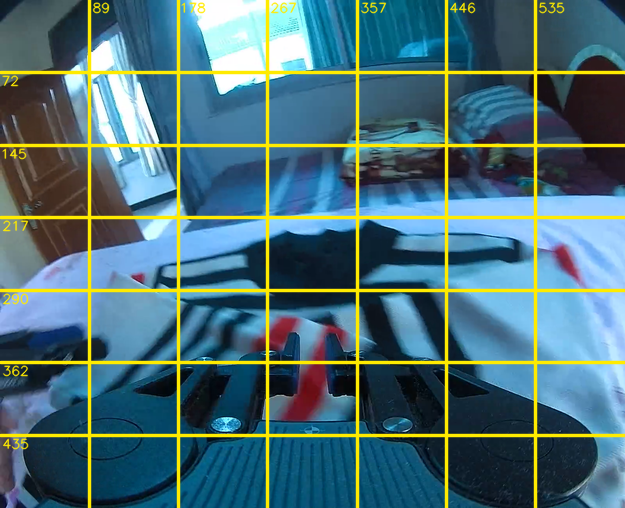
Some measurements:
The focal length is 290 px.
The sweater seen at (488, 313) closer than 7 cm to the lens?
No.

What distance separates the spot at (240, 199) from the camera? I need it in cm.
121.6 cm.

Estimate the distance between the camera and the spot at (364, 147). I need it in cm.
104.9 cm.

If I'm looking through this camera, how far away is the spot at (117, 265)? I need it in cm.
38.1 cm.

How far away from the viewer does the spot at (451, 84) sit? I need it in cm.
124.9 cm.

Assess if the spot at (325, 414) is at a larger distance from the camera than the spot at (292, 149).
No.

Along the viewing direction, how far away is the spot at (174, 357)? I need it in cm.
20.9 cm.

